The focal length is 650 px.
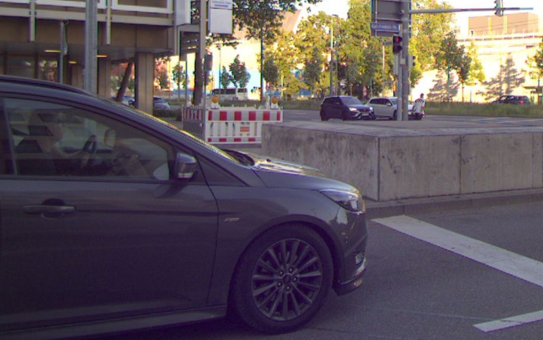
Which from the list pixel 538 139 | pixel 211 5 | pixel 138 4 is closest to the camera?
pixel 538 139

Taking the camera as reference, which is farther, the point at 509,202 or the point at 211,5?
the point at 211,5

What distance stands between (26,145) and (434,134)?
511 cm

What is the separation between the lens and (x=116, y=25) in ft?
82.8

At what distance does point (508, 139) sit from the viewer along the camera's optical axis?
839 centimetres

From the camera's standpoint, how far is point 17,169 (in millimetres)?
4107

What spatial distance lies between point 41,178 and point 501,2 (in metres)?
29.6

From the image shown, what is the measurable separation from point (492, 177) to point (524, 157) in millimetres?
632

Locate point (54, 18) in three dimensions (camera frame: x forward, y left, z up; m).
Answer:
(24.26, 7.77, 5.32)

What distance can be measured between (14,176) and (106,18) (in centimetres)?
2146

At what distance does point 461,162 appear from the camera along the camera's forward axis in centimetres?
805

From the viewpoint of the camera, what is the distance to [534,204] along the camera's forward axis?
772cm

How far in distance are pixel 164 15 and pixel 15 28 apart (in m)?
5.13

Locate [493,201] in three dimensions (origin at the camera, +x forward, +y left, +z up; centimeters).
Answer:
(782, -274, -38)

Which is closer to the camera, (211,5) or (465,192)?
(465,192)

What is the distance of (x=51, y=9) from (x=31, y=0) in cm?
113

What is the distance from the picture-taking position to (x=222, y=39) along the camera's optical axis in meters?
50.8

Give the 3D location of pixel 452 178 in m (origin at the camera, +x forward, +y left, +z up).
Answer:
(8.03, -2.29, -0.11)

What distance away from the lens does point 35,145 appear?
441 centimetres

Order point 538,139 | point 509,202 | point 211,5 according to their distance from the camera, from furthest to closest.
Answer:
point 211,5 → point 538,139 → point 509,202

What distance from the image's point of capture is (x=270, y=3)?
1809 inches

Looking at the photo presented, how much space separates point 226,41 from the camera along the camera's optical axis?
2096 inches
